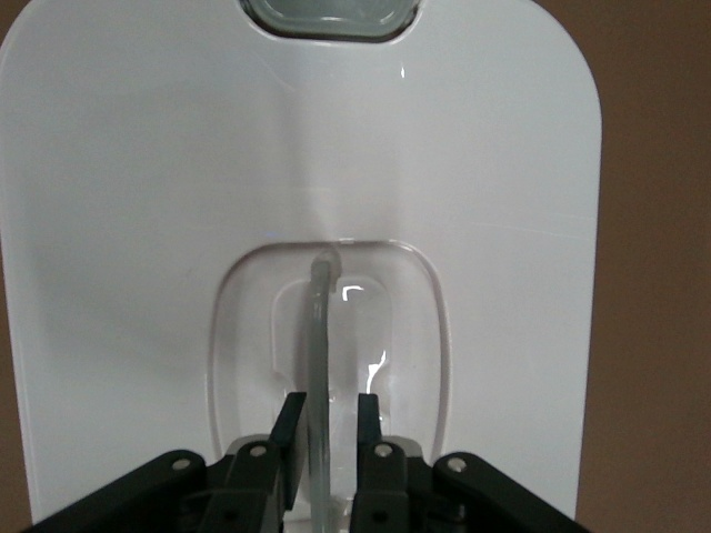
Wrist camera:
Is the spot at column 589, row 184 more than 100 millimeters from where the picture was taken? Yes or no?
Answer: yes
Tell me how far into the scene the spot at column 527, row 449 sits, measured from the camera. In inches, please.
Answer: 8 inches
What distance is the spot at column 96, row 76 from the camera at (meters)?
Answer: 0.14 meters
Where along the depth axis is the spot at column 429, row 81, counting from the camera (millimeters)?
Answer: 159 millimeters
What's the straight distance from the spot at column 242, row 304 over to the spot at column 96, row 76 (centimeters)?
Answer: 9 centimeters
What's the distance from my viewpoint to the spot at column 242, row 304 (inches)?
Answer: 6 inches
